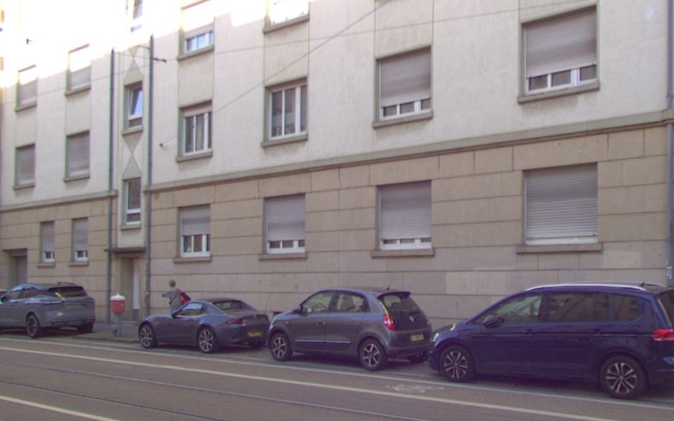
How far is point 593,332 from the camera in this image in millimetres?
10240

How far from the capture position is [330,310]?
14.0 m

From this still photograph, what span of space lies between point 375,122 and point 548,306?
28.8 ft

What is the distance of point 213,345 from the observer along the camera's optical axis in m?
16.4

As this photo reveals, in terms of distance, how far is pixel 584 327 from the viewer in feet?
33.8

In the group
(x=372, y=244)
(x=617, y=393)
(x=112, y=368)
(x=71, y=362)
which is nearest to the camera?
(x=617, y=393)

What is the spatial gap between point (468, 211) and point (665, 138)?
14.9 ft

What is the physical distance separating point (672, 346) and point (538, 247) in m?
5.54

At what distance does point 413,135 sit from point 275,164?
4.86 meters

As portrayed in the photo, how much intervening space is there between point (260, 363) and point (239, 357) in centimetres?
87

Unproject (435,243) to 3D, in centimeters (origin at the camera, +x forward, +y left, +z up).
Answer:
(1690, -236, -77)

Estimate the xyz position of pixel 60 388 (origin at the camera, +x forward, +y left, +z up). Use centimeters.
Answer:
(1044, 402, -253)

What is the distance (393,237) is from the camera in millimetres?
17982

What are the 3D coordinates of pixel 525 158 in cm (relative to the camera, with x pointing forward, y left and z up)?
(1555, -414, 110)

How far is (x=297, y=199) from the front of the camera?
20.4m

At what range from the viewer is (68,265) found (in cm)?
2792

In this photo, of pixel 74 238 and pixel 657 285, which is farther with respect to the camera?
pixel 74 238

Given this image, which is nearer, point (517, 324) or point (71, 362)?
point (517, 324)

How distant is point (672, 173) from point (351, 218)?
26.5ft

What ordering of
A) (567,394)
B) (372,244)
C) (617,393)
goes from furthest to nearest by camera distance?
1. (372,244)
2. (567,394)
3. (617,393)

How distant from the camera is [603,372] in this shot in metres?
10.2

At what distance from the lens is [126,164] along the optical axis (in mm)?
25951

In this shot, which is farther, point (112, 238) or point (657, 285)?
point (112, 238)
